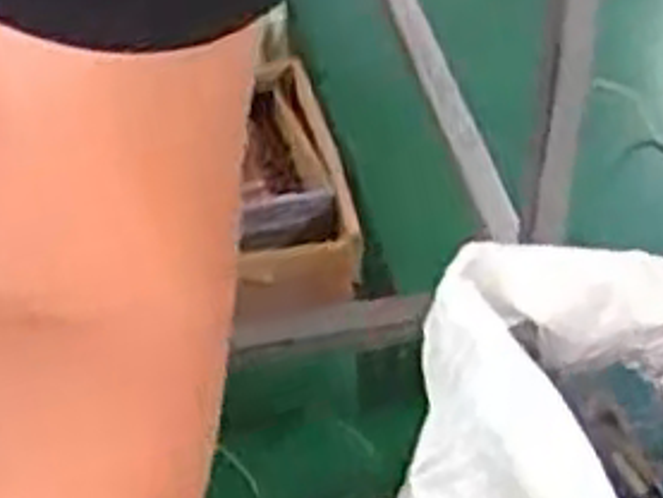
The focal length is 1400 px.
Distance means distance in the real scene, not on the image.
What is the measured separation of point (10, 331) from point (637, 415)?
117.0 cm

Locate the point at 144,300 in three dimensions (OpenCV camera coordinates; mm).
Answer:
(-44, 12, 333)

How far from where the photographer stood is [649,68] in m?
2.11

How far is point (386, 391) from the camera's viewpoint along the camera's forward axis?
149.4 centimetres

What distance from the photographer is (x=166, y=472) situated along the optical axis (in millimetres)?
333

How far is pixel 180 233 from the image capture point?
0.34 meters

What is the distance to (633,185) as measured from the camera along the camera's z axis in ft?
6.73

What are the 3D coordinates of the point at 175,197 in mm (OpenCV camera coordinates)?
(-36, -12, 334)

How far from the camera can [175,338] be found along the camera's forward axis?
1.106 ft

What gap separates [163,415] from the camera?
333mm

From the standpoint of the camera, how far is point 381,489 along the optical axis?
1459 millimetres

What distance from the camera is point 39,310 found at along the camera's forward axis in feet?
1.07

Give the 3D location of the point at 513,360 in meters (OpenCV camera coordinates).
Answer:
(0.131, 0.080, 0.996)
